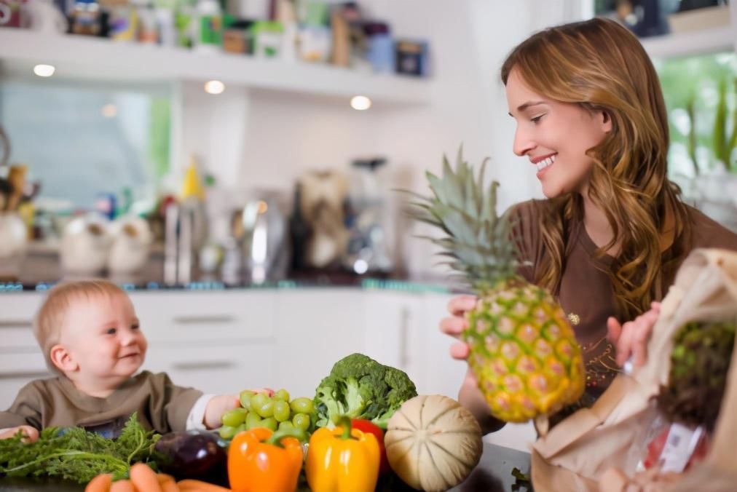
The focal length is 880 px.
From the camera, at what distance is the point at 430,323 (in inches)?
136

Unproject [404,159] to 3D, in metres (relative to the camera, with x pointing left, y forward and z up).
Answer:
(-0.18, 4.45, 0.43)

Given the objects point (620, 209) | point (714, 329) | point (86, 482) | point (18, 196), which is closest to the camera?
point (714, 329)

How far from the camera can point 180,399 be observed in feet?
5.28

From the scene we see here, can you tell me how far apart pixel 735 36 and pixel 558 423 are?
1.75 meters

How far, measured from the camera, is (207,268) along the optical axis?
401 centimetres

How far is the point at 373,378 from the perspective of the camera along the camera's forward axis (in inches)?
51.8

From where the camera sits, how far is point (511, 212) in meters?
1.49

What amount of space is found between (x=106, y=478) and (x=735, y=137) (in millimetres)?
2614

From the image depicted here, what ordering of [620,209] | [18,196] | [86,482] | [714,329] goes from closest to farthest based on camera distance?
[714,329] < [86,482] < [620,209] < [18,196]

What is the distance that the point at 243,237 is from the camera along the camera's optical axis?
409cm

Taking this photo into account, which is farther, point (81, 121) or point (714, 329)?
point (81, 121)

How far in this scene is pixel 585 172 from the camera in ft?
4.86

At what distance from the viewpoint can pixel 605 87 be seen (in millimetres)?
1449

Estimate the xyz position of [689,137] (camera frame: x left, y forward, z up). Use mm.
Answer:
(-1170, 3219, 395)

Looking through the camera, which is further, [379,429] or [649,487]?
[379,429]

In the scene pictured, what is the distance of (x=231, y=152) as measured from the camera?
421cm

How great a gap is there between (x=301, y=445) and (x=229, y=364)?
2370mm

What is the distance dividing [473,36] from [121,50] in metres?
1.52

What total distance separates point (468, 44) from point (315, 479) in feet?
10.4

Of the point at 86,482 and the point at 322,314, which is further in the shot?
the point at 322,314

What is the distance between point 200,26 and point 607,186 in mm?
2709

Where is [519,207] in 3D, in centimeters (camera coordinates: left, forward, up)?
(-30, 174, 8)
